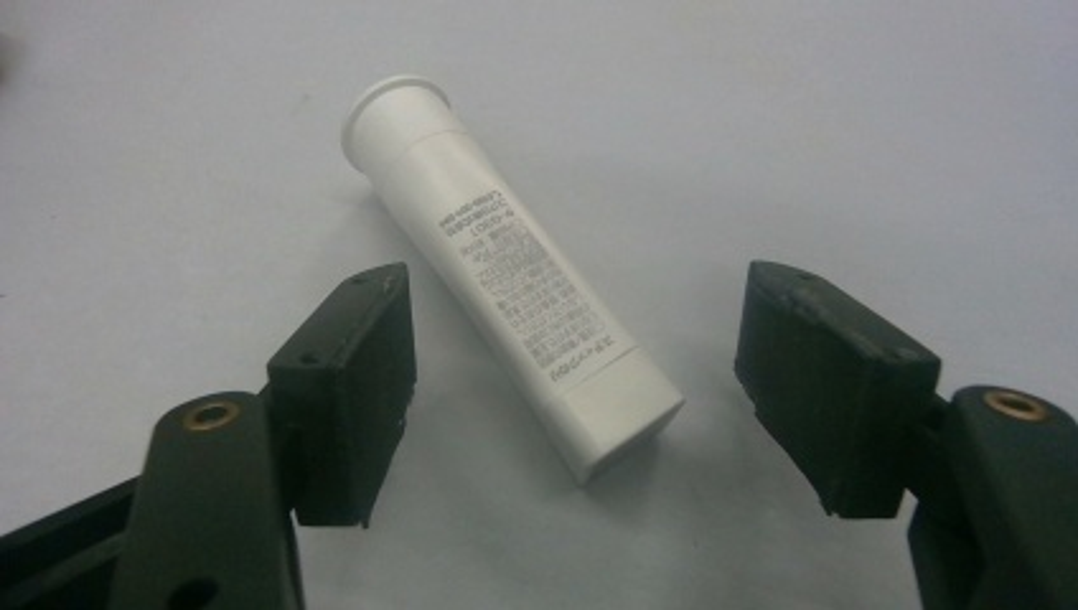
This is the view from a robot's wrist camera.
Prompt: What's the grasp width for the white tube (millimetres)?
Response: 19 millimetres

